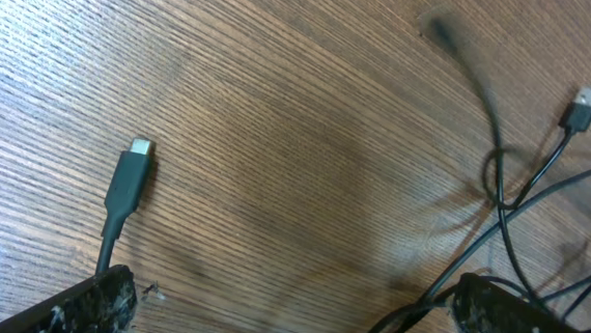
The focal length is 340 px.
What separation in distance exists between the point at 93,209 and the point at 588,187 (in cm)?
31.7

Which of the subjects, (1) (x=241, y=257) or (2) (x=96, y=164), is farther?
(1) (x=241, y=257)

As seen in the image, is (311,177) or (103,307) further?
(311,177)

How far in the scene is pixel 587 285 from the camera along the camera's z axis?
0.266m

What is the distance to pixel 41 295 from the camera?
0.139 metres

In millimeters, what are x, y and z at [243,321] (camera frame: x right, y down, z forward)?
(-27, 79, 171)

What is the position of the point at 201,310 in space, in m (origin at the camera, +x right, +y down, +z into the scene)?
(-0.046, 0.070, 0.163)

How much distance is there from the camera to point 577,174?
9.29 inches

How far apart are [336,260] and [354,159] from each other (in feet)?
0.185

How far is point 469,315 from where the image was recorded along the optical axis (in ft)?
0.286

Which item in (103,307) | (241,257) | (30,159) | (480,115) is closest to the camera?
(103,307)

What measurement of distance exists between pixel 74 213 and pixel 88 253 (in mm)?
19

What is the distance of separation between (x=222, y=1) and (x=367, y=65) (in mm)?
74

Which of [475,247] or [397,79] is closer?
[397,79]

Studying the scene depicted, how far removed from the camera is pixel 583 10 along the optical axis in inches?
8.22

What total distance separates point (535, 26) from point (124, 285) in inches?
9.76

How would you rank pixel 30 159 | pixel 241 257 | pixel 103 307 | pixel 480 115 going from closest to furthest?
1. pixel 103 307
2. pixel 30 159
3. pixel 241 257
4. pixel 480 115

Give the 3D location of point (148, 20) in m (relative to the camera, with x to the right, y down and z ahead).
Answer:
(-0.058, -0.058, 0.134)

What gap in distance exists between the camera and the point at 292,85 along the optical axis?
0.158 metres

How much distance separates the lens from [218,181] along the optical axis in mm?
154

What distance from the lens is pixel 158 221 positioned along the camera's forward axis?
14.9 centimetres

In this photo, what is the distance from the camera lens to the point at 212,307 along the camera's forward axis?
0.164m
